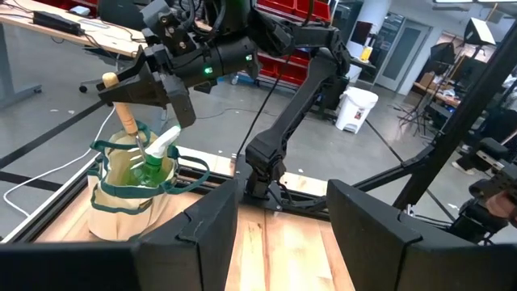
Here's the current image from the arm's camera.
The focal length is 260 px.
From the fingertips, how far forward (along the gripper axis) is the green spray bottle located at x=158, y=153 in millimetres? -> 348 mm
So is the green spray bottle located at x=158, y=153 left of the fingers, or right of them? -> left
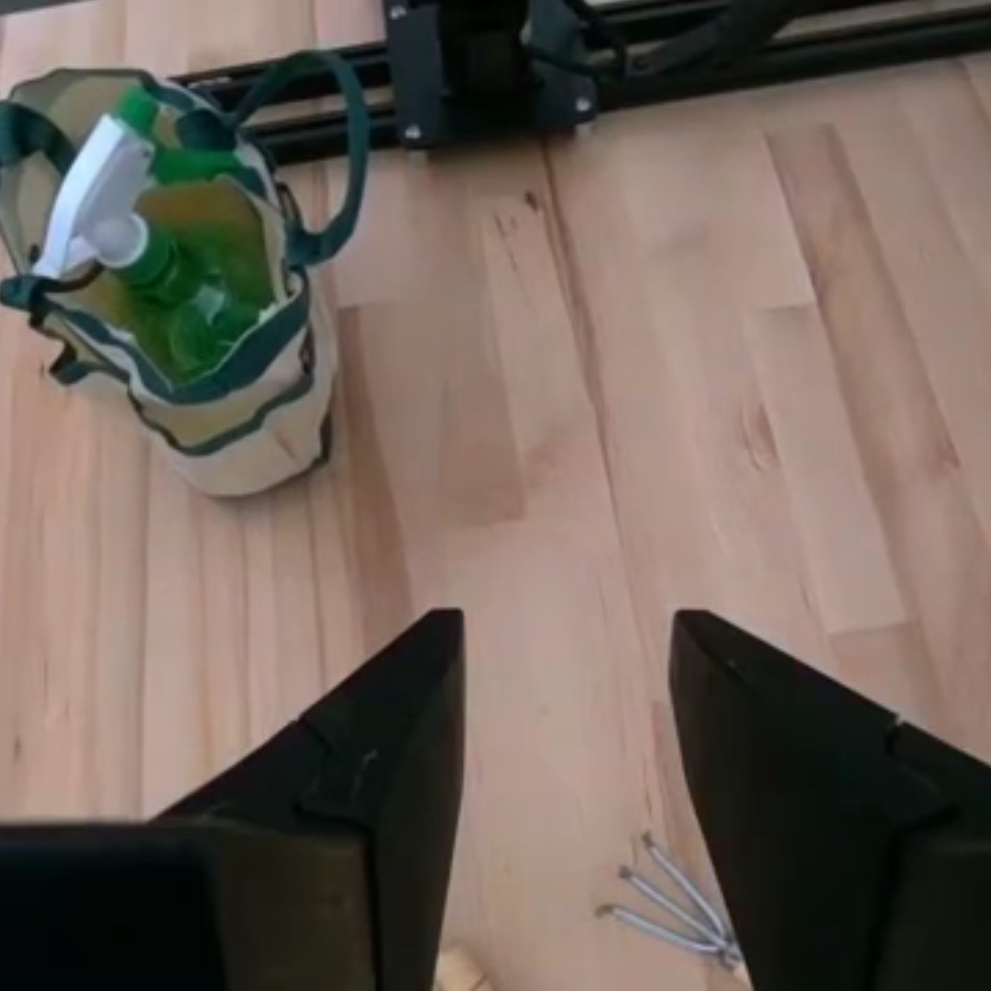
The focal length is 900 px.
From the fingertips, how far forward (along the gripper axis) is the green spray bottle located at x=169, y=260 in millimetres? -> 325 mm
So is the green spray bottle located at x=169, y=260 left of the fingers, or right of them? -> left
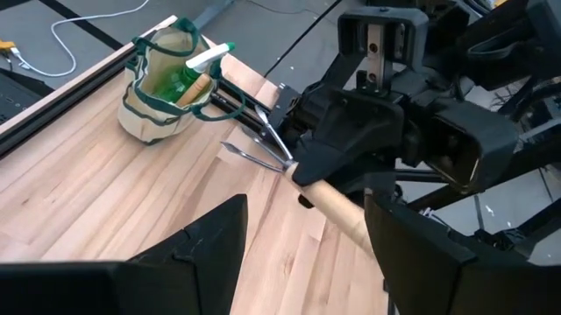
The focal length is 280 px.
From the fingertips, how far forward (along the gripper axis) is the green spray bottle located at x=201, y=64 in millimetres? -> 405 mm
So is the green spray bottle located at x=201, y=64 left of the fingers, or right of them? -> left
